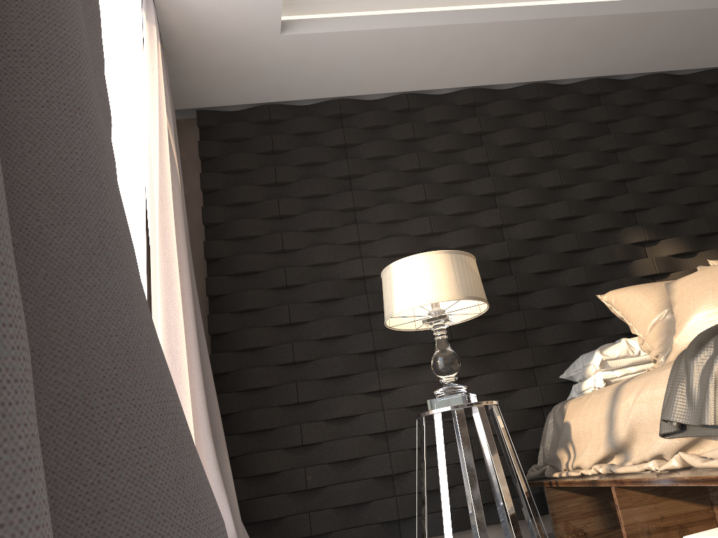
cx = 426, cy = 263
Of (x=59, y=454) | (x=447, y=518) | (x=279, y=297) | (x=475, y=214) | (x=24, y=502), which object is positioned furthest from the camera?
(x=475, y=214)

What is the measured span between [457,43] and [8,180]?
3168 millimetres

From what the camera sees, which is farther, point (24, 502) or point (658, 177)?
point (658, 177)

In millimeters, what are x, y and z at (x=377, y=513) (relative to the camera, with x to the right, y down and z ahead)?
(-229, 1159, 2853)

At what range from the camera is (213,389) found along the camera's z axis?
8.82 ft

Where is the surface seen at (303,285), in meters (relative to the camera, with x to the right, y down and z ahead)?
(-0.64, 0.12, 3.20)

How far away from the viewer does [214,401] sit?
2668 mm

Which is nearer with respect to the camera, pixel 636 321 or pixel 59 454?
pixel 59 454

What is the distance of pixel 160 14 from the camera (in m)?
2.77

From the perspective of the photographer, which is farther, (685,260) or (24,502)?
(685,260)

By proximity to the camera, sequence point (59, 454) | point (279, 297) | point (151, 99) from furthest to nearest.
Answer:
point (279, 297) → point (151, 99) → point (59, 454)

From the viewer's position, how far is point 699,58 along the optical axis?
150 inches

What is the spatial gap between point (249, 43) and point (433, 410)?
6.53 feet

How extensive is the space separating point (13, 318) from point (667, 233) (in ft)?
12.0

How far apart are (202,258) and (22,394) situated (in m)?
3.21

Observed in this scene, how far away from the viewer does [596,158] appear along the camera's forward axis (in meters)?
3.62

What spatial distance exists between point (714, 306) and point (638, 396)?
1.68 feet

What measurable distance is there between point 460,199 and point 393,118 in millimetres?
639

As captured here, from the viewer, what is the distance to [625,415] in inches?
82.6

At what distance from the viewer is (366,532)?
281 centimetres

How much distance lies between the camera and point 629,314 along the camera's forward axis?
2783 mm

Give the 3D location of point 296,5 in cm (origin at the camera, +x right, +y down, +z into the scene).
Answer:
(-65, -130, 310)

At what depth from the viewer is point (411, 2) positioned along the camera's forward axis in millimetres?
3214
